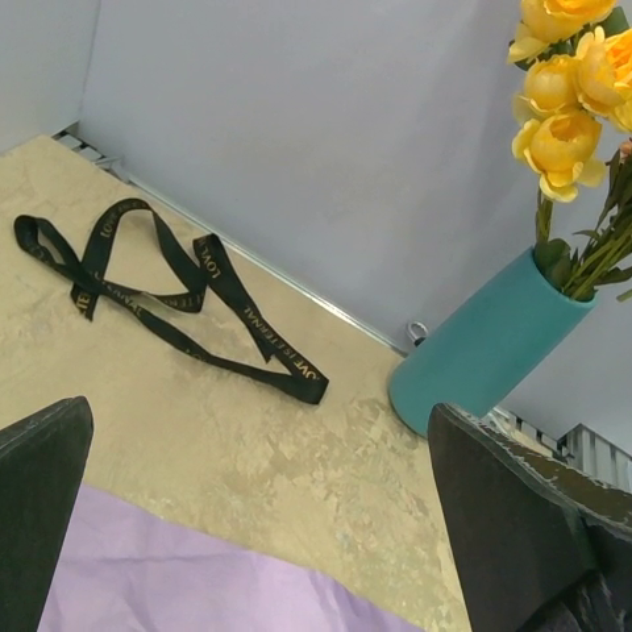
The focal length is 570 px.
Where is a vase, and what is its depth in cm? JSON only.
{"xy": [462, 369], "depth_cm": 52.7}
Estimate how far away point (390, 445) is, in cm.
56.9
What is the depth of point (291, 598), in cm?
41.6
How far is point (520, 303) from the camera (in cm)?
47.0
